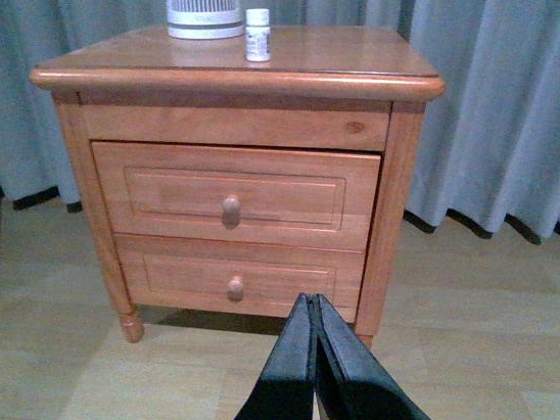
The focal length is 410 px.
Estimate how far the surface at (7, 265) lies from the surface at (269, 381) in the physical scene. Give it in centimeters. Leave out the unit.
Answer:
107
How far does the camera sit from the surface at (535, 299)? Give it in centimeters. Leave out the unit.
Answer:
86
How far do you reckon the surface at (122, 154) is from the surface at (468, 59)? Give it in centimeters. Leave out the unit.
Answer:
69
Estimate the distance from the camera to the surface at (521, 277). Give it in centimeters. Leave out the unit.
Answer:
91
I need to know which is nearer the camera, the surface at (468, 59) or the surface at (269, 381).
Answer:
surface at (269, 381)
